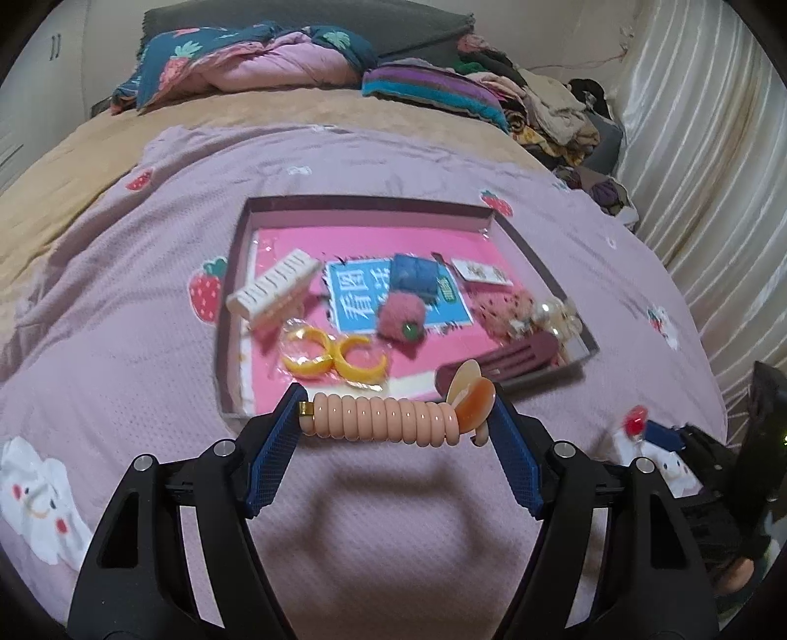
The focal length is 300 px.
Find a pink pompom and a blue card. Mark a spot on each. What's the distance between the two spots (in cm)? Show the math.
Pink pompom: at (403, 314), depth ≈ 21.6 cm
Blue card: at (356, 283), depth ≈ 26.5 cm
Offset across the image ≈ 4.7 cm
Depth offset = 26.5 - 21.6 = 4.9 cm
Total distance = √(offset across the image² + depth offset²) = √(4.7² + 4.9²) = 6.8 cm
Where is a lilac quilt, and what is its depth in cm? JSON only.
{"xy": [386, 541], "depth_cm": 14.1}
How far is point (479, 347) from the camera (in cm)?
25.1
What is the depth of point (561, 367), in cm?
20.8
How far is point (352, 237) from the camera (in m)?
0.314
